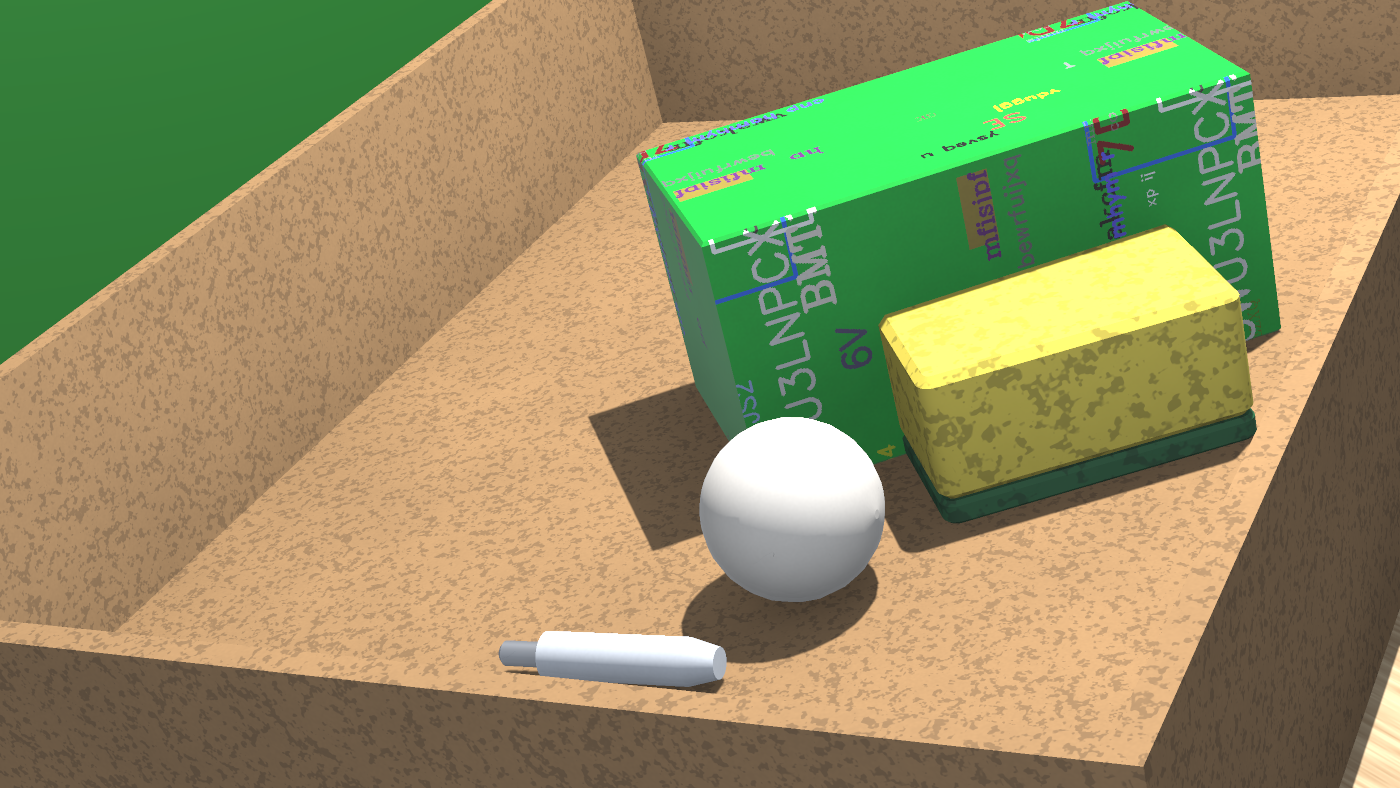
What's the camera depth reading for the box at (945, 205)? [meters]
0.506 m
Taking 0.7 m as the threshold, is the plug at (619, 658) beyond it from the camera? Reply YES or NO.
NO
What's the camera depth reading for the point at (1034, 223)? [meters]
0.514 m
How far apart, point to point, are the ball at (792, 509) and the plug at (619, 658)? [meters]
0.048 m
